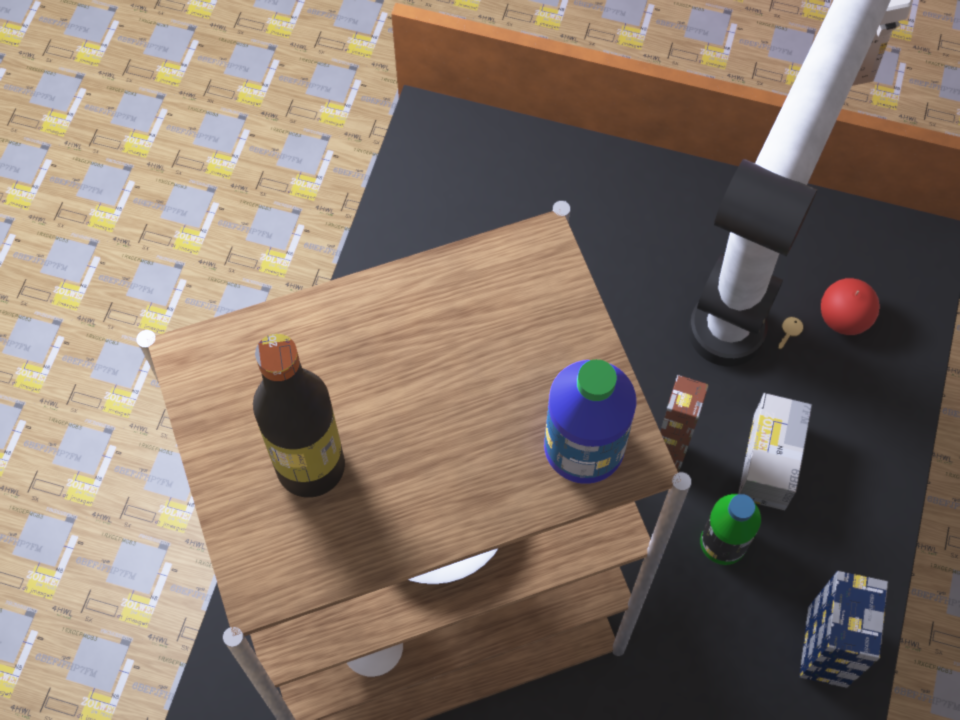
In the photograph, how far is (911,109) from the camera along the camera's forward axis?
2986 mm

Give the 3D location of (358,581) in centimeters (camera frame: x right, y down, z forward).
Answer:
(-10.1, 18.4, 120.6)

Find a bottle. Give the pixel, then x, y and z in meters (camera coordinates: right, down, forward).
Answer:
(589, 420), at (0.086, 0.048, 1.140)

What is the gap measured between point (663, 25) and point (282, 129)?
836mm

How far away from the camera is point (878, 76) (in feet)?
9.91

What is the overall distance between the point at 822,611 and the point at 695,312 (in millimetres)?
450

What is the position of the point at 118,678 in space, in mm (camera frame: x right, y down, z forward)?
(-624, 550, 2500)

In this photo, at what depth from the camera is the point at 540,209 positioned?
2073 millimetres

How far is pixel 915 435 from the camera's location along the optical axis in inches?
75.98

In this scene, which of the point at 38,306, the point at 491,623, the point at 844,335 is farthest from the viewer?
the point at 38,306

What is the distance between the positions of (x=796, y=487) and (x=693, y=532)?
0.481 feet

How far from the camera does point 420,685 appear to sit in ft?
5.84

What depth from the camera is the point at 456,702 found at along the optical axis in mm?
1773

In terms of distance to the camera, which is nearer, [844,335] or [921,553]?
[844,335]

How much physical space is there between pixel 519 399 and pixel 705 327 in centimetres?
73.8

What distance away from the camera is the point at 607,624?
181.3 centimetres

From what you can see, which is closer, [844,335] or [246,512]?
[246,512]

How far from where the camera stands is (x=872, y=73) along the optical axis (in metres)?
2.07
